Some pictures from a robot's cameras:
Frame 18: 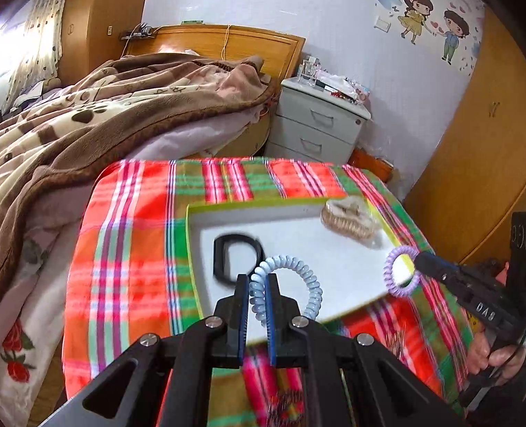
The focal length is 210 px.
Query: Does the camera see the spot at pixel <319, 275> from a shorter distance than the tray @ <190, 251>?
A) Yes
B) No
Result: B
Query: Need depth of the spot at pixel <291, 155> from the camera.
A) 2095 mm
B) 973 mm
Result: B
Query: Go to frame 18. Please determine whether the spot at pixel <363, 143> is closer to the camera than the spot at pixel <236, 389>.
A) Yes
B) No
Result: B
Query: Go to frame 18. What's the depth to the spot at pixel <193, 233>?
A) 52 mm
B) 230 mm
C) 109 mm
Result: B
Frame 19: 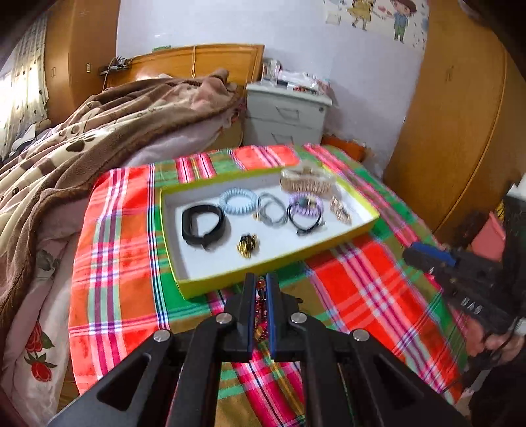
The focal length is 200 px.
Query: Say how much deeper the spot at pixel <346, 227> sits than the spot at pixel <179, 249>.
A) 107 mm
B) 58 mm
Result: B
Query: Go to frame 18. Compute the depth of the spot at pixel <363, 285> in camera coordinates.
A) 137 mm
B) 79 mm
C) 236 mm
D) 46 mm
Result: C
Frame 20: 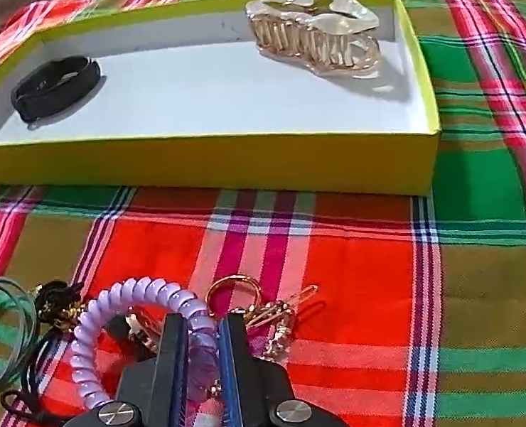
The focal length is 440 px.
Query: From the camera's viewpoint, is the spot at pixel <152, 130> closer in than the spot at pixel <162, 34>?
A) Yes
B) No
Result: A
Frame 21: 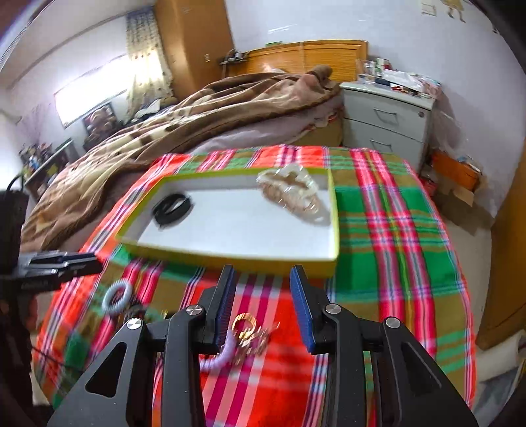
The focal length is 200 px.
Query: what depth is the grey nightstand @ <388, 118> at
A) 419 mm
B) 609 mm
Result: B
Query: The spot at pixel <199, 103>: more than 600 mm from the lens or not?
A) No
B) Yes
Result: B
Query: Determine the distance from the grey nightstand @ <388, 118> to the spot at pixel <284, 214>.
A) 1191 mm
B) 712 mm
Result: B
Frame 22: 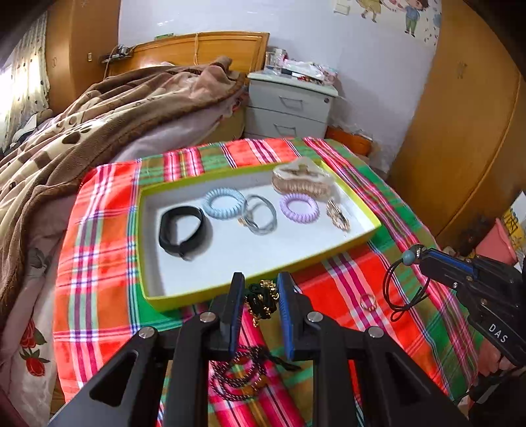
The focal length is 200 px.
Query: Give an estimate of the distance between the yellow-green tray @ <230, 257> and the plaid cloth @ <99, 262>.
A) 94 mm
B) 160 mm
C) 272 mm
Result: B
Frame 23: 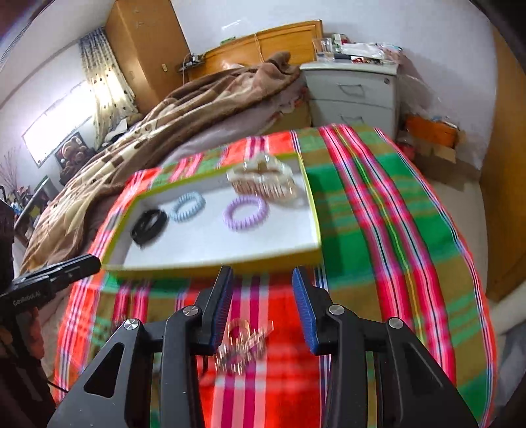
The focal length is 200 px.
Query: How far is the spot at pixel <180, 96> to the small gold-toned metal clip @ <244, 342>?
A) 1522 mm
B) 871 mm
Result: A
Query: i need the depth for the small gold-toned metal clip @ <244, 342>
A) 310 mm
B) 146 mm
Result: B
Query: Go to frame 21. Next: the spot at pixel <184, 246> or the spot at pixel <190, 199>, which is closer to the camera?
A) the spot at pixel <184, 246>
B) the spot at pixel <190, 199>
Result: A
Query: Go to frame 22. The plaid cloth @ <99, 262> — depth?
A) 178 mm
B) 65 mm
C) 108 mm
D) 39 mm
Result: A
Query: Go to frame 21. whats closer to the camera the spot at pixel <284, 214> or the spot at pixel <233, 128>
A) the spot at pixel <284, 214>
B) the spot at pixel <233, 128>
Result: A
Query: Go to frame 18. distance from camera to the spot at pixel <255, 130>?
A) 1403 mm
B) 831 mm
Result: B
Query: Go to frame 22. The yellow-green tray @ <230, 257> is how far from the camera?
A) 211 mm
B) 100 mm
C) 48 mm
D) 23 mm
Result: A
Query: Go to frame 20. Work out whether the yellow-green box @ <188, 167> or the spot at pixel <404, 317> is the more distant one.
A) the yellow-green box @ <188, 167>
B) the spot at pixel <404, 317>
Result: A
